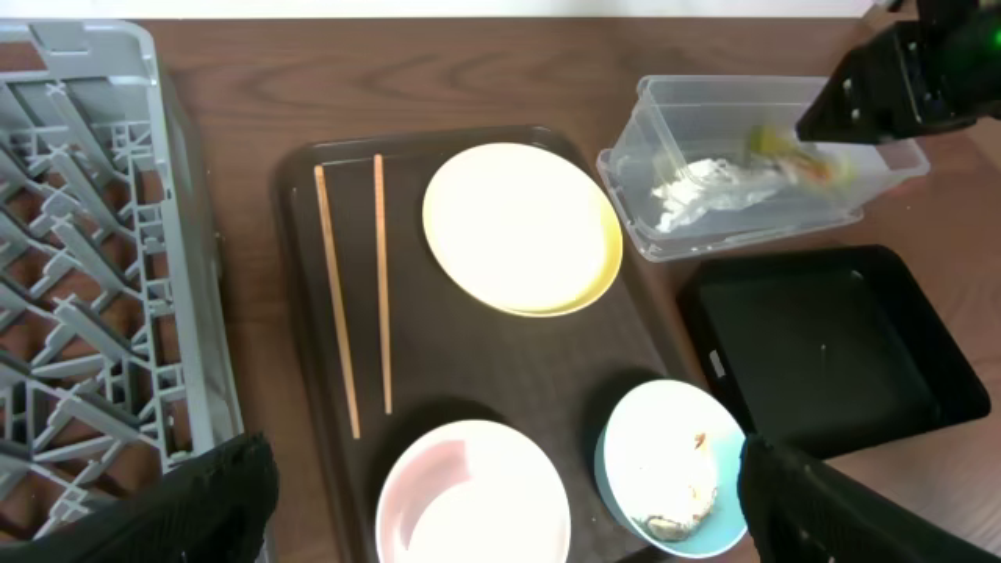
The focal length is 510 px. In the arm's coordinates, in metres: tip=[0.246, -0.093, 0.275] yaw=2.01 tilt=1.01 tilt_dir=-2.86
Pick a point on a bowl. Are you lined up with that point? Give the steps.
Bowl: pixel (474, 507)
Going straight down, the gripper lands at: (397, 542)
Gap right in the picture ≈ 0.051 m
Gap up in the picture ≈ 0.024 m
Picture right, in the arm's axes = (cos(yaw), sin(yaw)) = (cos(2.01), sin(2.01)) = (-0.425, 0.905)
Picture up, in the arm's axes = (-sin(yaw), cos(yaw)) = (-0.905, -0.425)
Move = gap right × picture right + gap up × picture up = 0.051 × (-0.425, 0.905) + 0.024 × (-0.905, -0.425) = (-0.043, 0.036) m
Target = tip + move = (0.246, -0.093) + (-0.043, 0.036) = (0.203, -0.057) m
Length of the move = √((-0.043)² + 0.036²) = 0.056 m
Lined up (within 0.02 m)? 0.056 ≥ 0.02, so no
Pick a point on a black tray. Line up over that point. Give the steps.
Black tray: pixel (537, 374)
Going straight down, the gripper lands at: (397, 542)
Gap right in the picture ≈ 0.099 m
Gap up in the picture ≈ 0.126 m
Picture right, in the arm's axes = (cos(yaw), sin(yaw)) = (cos(2.01), sin(2.01)) = (-0.425, 0.905)
Picture up, in the arm's axes = (-sin(yaw), cos(yaw)) = (-0.905, -0.425)
Move = gap right × picture right + gap up × picture up = 0.099 × (-0.425, 0.905) + 0.126 × (-0.905, -0.425) = (-0.156, 0.036) m
Target = tip + move = (0.246, -0.093) + (-0.156, 0.036) = (0.090, -0.057) m
Length of the move = √((-0.156)² + 0.036²) = 0.160 m
Lined up before the move (within 0.02 m)? 0.160 ≥ 0.02, so no
